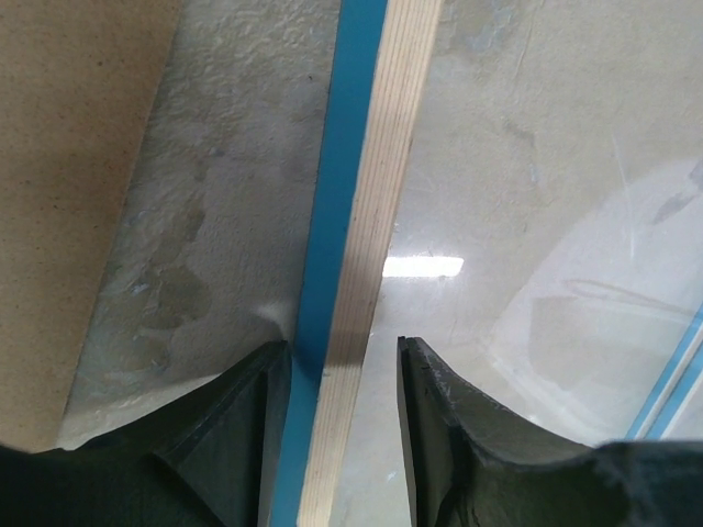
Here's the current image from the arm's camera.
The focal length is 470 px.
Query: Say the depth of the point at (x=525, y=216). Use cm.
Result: Roughly 18.1 cm.
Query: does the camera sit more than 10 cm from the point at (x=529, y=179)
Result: Yes.
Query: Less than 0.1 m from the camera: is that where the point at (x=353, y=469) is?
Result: No.
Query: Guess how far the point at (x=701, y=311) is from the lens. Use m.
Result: Roughly 0.329 m from the viewpoint.
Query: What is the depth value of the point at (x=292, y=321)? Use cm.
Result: About 14.9 cm.
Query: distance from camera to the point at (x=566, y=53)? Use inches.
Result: The point at (x=566, y=53) sits about 6.0 in away.
